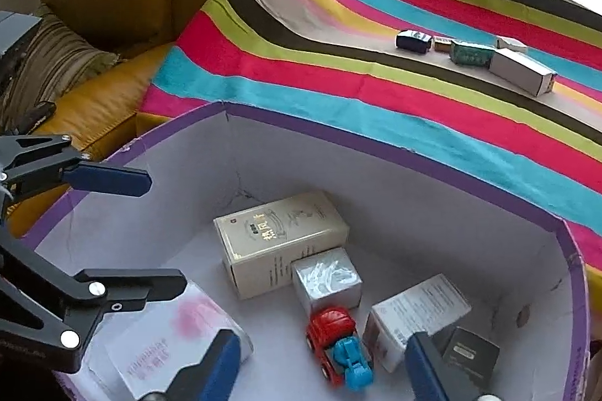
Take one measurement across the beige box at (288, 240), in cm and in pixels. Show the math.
Actual span: about 9.6 cm
Edge pixels: (224, 260), (346, 224)
Apparent span = sqrt((346 - 224)^2 + (260 - 224)^2) = 127 px
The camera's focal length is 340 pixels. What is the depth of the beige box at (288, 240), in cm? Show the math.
Depth = focal length * actual span / apparent span = 340 * 9.6 / 127 = 25.7 cm
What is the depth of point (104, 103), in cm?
35.8
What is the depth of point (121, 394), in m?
0.211
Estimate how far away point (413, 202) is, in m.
0.238
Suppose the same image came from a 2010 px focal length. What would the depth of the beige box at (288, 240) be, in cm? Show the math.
Depth = focal length * actual span / apparent span = 2010 * 9.6 / 127 = 151.9 cm
